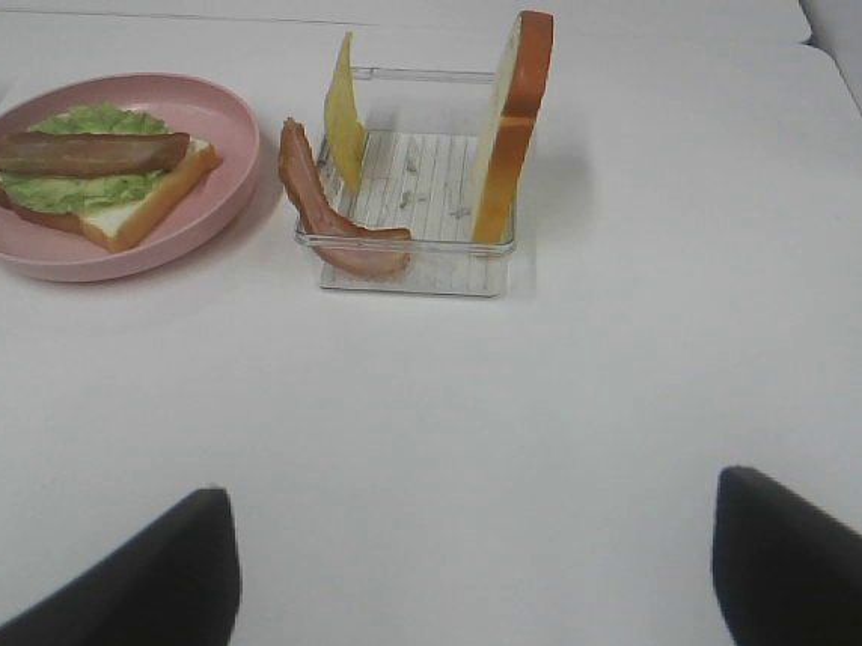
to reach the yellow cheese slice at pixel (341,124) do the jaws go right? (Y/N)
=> N
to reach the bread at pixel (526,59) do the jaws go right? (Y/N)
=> Y
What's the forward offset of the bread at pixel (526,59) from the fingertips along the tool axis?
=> 35.0 centimetres more.
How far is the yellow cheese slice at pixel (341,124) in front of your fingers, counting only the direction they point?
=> About 44.0 centimetres, forward only.
